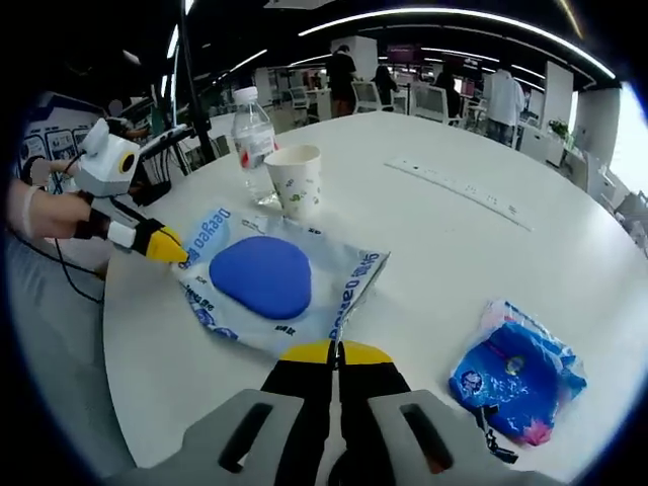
The paper cup width?
A. 10.2 cm B. 18.6 cm C. 34.2 cm D. 5.6 cm
Answer: D
Distance of the paper cup from the lens?
A. 10.3 cm B. 4.9 cm C. 21.8 cm D. 46.1 cm
Answer: C
What's the range from the camera to the bright blue glossy pouch?
A. 5.6 cm B. 2.8 cm C. 11.0 cm D. 21.5 cm
Answer: C
